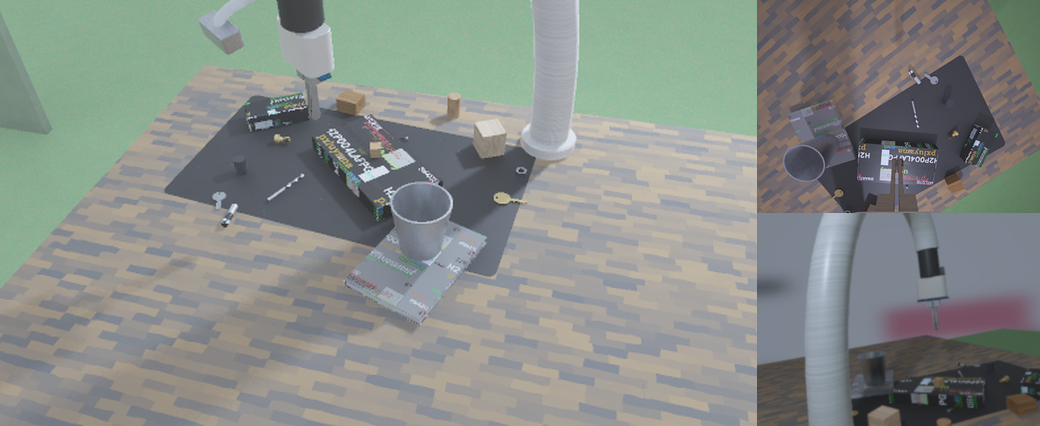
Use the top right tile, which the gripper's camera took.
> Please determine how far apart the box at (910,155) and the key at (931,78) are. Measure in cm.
21.6
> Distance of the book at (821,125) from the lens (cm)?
30.4
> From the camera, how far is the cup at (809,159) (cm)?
27.5
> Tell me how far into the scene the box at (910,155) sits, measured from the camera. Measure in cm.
30.9
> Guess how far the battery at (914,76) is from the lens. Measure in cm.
29.1
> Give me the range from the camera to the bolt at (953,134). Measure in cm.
32.0
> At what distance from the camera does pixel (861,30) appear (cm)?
28.0
